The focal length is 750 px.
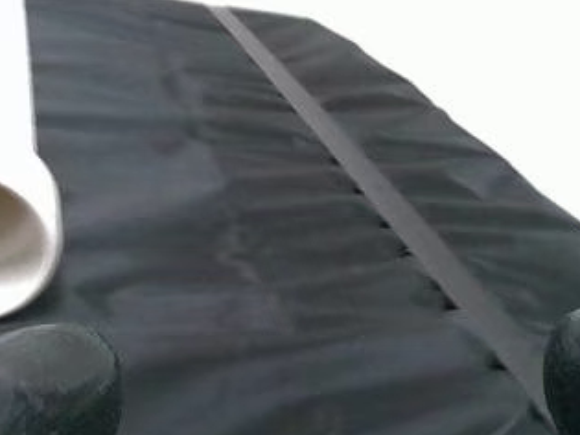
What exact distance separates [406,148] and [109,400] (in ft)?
0.88

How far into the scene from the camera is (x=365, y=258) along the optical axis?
0.24m

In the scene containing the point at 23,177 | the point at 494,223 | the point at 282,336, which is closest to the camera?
the point at 23,177

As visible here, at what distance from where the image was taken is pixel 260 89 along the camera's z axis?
38.7 centimetres

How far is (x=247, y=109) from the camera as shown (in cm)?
35.4

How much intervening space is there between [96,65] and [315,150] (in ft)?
0.41

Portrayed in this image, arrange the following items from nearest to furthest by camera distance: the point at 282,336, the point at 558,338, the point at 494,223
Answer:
the point at 558,338, the point at 282,336, the point at 494,223

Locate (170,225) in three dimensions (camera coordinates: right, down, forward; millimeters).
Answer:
(-37, 3, 229)

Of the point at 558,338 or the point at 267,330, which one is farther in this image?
the point at 267,330

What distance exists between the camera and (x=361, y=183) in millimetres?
296

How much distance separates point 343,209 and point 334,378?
102mm

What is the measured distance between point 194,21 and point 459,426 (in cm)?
38.4

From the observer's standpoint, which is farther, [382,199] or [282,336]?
[382,199]

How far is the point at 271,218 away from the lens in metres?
0.25

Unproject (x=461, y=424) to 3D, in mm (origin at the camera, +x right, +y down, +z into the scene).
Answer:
(40, 48, 170)

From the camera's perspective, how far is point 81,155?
0.27m

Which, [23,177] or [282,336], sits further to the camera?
[282,336]

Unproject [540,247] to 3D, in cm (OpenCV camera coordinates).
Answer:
(8.6, 1.1, 26.2)

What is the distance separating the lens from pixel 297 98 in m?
0.38

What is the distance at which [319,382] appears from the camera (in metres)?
0.17

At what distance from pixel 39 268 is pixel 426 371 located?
96mm

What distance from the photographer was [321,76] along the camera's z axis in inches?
16.83

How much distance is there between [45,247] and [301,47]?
348mm
